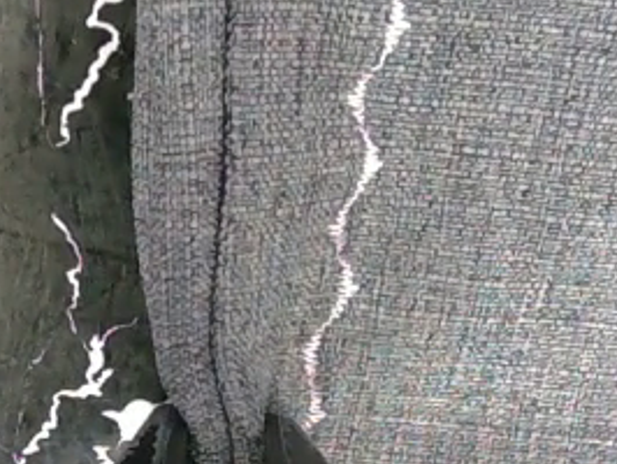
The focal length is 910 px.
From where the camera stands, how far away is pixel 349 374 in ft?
0.483

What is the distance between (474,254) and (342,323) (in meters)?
0.023

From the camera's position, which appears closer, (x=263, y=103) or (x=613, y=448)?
(x=263, y=103)

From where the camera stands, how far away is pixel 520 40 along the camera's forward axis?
0.430 ft

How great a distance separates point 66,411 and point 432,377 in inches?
2.37

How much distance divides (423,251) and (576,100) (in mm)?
30

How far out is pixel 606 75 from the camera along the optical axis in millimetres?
135

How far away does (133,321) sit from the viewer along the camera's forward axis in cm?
14.1

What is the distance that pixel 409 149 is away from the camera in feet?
0.442

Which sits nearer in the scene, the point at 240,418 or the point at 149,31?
the point at 149,31

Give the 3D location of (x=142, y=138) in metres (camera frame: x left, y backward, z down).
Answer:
(0.023, -0.126, -0.013)

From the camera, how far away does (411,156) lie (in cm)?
13.5

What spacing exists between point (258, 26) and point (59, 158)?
34 millimetres

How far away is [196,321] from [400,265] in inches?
1.28

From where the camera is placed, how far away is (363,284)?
0.466 feet

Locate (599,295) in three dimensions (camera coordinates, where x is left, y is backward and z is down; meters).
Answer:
(-0.046, -0.147, 0.010)

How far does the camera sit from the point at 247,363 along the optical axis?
14.2 cm

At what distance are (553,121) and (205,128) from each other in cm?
5.0

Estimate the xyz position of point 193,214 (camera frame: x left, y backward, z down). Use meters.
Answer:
(0.017, -0.130, -0.002)

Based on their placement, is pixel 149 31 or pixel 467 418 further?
pixel 467 418

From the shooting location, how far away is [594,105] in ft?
0.446
